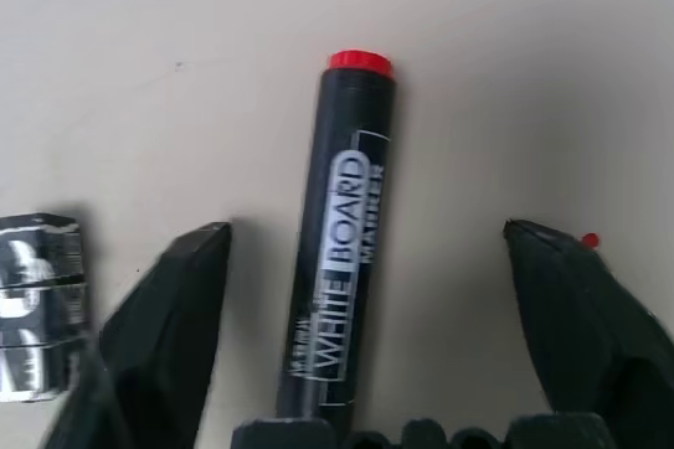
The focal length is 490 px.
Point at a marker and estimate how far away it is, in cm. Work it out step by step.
Location: (346, 175)
Edge pixels: (300, 236), (375, 246)
Apparent span = √((375 − 300)² + (246 − 236)²) = 76 px
Actual span ≈ 1.8 cm
Depth = focal length × actual span ÷ apparent span = 490 × 1.8 ÷ 76 = 11.6 cm
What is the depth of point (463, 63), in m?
0.12
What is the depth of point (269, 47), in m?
0.12
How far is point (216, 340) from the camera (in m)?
0.11
